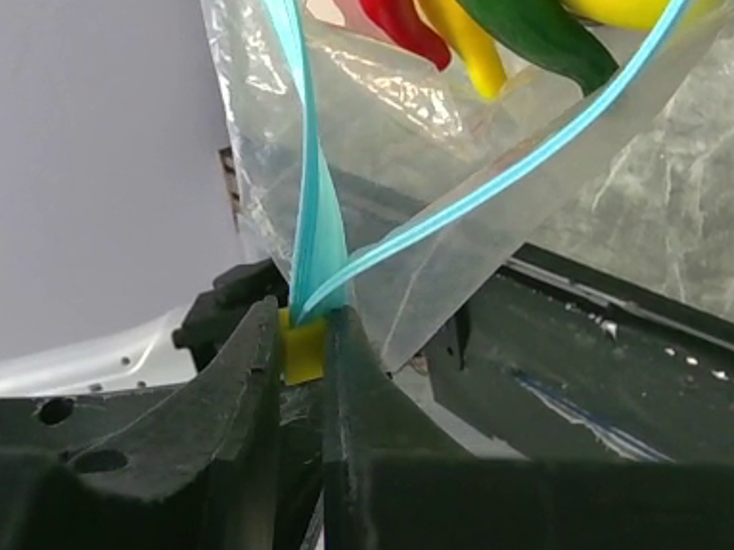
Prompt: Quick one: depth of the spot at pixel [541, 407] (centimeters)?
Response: ~43.8 cm

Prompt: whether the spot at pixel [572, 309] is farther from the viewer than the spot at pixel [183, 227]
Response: No

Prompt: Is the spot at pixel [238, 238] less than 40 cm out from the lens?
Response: No

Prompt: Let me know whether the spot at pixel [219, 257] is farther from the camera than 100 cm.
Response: No

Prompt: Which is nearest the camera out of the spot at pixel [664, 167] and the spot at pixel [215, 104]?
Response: The spot at pixel [664, 167]

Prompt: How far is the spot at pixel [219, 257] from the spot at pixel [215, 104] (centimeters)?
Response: ~16.4 cm

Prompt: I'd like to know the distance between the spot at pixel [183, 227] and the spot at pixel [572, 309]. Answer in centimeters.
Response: ~48.7 cm

